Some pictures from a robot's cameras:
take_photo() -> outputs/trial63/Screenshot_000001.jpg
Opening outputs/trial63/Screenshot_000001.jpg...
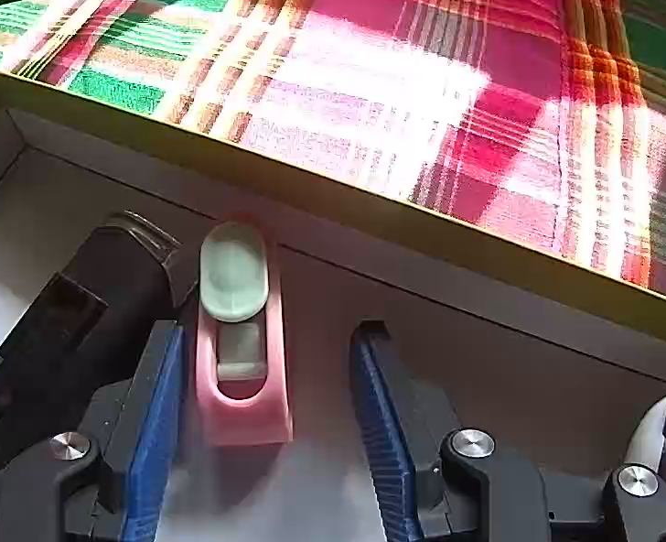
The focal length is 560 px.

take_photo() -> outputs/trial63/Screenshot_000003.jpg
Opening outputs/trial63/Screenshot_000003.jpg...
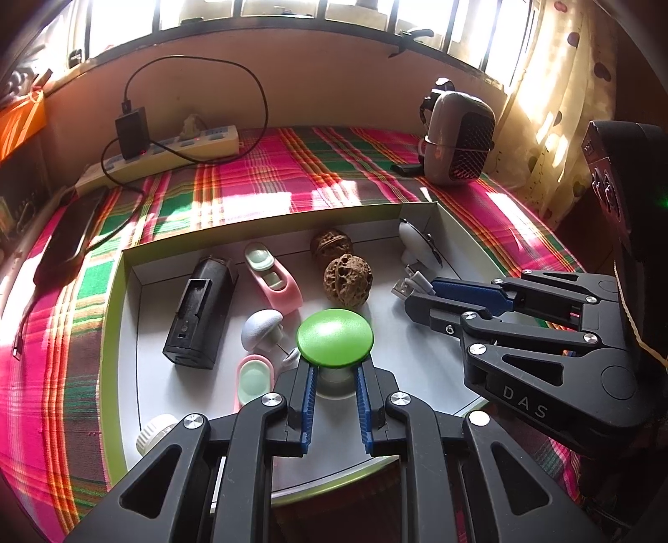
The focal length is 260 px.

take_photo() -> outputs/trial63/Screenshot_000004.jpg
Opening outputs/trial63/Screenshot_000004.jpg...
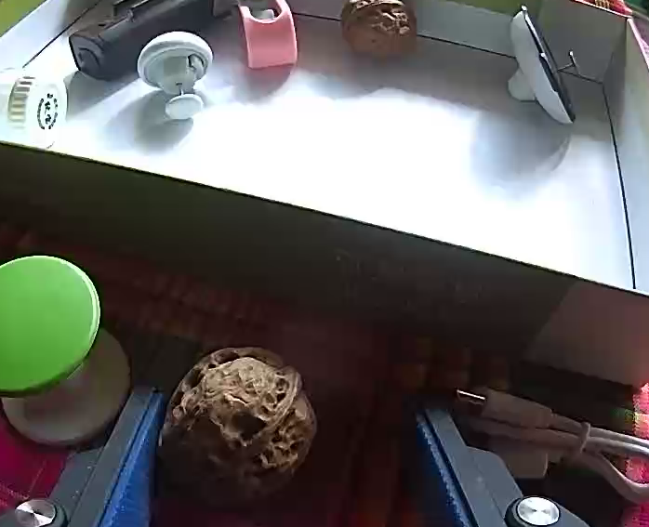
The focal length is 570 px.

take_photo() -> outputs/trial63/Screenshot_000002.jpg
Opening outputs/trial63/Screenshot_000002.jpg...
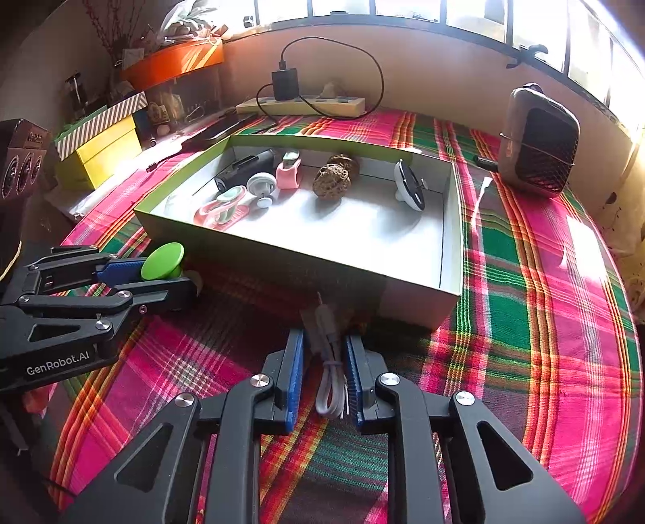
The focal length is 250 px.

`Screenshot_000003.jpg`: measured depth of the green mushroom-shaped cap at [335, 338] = 4.2 inches
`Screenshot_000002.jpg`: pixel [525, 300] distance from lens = 5.2 inches
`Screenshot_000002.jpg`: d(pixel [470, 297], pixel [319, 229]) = 4.6 inches
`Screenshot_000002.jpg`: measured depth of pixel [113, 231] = 8.3 inches
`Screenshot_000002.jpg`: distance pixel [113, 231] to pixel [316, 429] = 11.4 inches
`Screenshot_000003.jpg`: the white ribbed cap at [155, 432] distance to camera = 2.8 inches
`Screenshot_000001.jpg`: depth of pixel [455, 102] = 6.9 inches
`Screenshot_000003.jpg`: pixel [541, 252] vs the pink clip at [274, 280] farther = Pixel [541, 252]
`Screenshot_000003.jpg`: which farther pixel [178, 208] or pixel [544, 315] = Pixel [178, 208]
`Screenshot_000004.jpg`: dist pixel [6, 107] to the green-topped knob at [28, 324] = 3.5 inches
